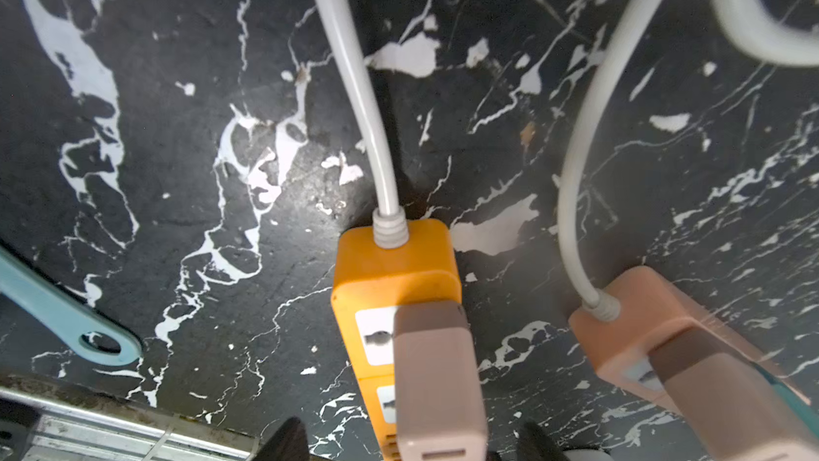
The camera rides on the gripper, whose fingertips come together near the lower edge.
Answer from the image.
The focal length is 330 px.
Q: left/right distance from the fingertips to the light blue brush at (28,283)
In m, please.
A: left: 0.165 meters
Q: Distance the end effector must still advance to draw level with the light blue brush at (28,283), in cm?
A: ~5.8 centimeters
